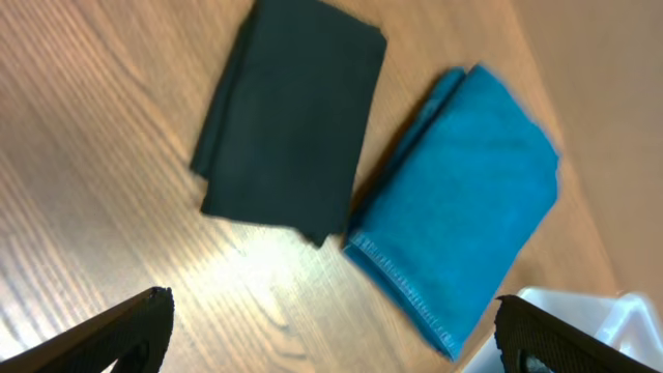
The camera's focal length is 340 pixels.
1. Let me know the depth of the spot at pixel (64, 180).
27.7 cm
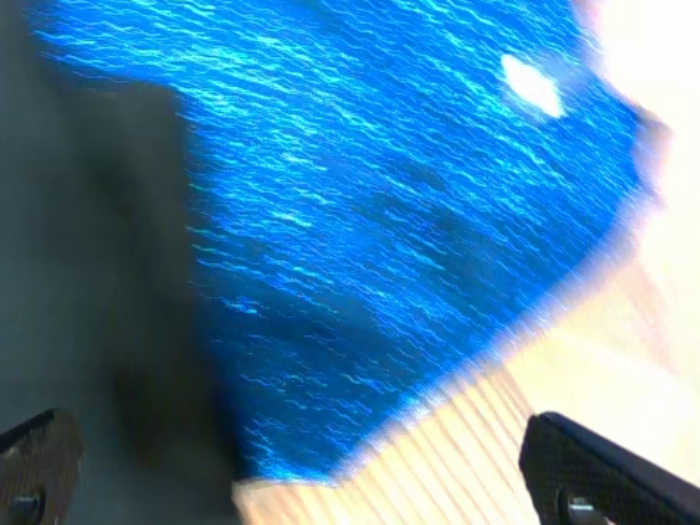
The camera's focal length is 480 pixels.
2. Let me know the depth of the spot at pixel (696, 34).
29.0 cm
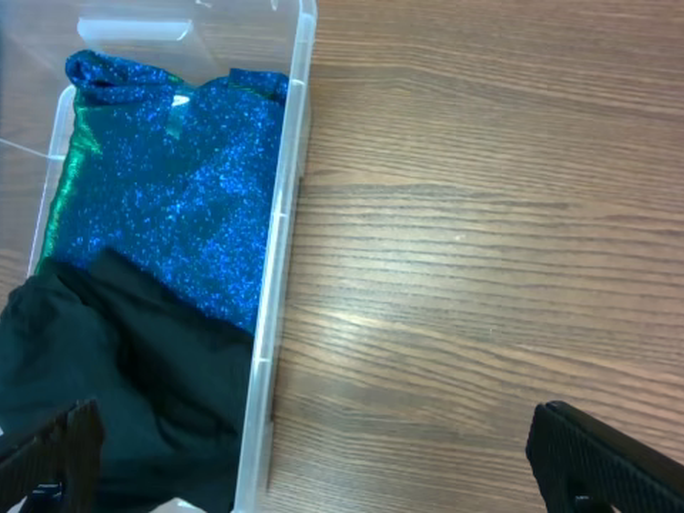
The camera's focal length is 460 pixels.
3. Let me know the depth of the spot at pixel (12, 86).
43.3 cm
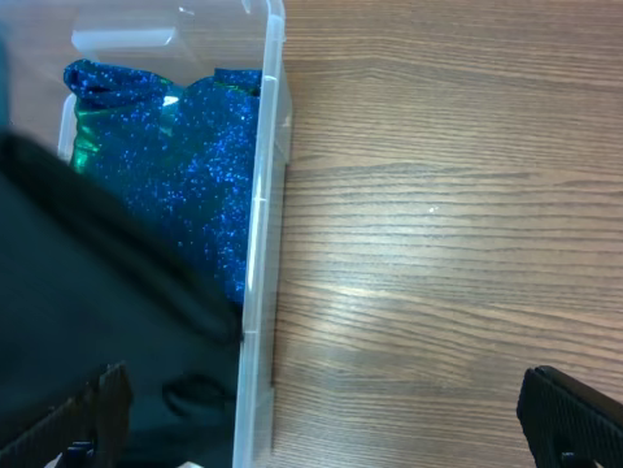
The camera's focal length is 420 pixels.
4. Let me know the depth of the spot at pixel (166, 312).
30.4 cm
